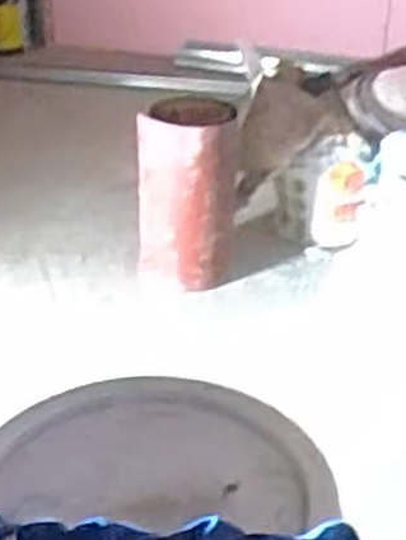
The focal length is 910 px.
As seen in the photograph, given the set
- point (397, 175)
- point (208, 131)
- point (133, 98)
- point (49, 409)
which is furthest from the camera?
point (133, 98)

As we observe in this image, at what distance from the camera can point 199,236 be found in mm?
1506

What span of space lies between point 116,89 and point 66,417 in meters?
1.733

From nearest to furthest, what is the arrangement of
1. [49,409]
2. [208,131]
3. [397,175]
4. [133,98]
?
1. [49,409]
2. [208,131]
3. [397,175]
4. [133,98]

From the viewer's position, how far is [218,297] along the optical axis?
63.08 inches

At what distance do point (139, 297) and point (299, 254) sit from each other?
12.49 inches

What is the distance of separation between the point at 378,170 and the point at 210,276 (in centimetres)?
35.5

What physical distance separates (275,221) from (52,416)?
1069 millimetres

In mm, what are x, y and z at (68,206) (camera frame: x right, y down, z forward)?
(-299, -141, 2038)

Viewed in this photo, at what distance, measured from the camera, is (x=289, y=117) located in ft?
5.374

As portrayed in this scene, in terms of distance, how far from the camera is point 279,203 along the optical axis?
1.809m

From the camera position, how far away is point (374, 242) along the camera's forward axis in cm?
160.1

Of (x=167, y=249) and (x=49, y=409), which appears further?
(x=167, y=249)

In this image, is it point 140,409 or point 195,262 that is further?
point 195,262

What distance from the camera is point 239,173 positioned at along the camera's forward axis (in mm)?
1518

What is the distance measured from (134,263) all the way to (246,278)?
20.6cm

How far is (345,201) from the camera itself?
1.650 m

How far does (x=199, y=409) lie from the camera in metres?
0.804

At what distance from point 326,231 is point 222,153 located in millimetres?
309

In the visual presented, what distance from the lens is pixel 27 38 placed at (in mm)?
2593

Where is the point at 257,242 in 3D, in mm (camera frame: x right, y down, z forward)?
(104, -53, 1732)

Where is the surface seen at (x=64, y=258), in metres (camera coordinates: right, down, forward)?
(-0.251, -0.021, 1.661)

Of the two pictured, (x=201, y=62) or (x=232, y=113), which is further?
(x=201, y=62)
